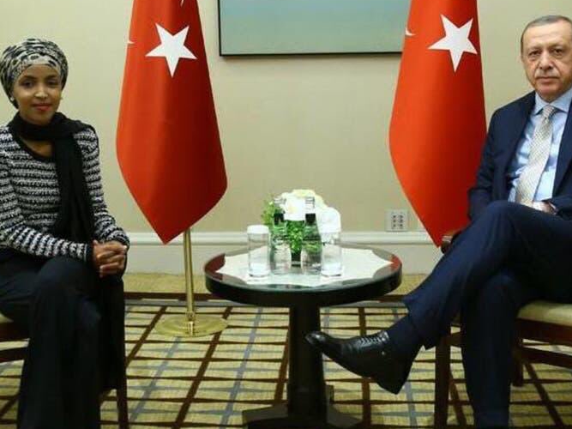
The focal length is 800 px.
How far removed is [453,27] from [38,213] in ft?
6.10

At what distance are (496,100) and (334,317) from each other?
153 cm

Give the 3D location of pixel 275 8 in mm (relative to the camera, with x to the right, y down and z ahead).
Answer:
(-53, -1074, 4160)

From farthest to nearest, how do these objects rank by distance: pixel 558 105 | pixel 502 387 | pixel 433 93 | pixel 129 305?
pixel 129 305
pixel 433 93
pixel 558 105
pixel 502 387

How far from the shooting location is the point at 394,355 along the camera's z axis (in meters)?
2.10

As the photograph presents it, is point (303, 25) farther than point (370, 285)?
Yes

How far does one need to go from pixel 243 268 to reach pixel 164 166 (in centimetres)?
108

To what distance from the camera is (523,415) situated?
252 centimetres

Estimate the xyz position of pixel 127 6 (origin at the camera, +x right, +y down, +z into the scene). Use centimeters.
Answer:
(-84, -111, 426)

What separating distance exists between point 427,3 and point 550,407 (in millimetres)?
1689

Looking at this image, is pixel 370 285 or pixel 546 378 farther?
pixel 546 378

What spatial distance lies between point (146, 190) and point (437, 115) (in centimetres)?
126

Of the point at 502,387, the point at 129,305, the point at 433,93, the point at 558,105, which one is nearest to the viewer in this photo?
the point at 502,387

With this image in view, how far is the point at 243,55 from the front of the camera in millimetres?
4232

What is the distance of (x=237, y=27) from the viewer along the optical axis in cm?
419

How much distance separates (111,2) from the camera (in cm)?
425

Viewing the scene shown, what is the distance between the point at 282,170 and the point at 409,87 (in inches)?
46.5

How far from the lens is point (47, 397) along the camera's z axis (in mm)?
2085

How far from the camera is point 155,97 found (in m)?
3.31

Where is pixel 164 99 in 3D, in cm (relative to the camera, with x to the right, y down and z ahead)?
(-50, -47, 330)

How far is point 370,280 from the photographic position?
2218 millimetres

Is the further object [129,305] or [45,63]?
[129,305]

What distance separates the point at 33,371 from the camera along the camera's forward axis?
6.91ft
